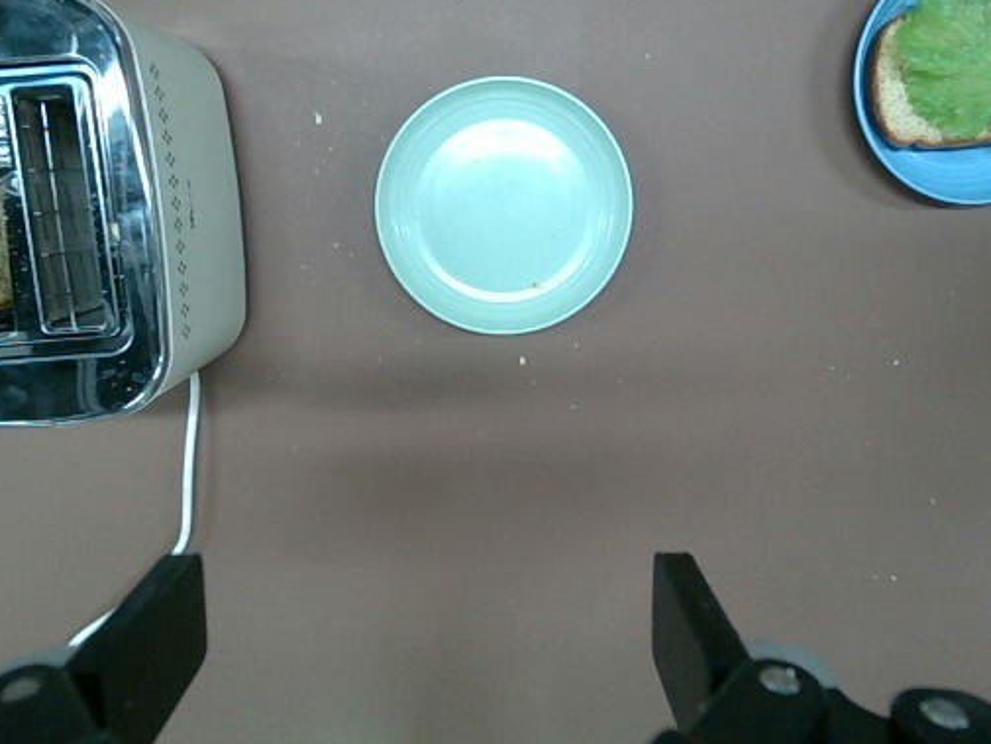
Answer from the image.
Q: For someone facing the lens head-on, which arm, right or left, would have to reach across their body to touch the toaster?
A: Left
Q: Would turning the camera right swing it toward or away from the toaster?
A: Away from
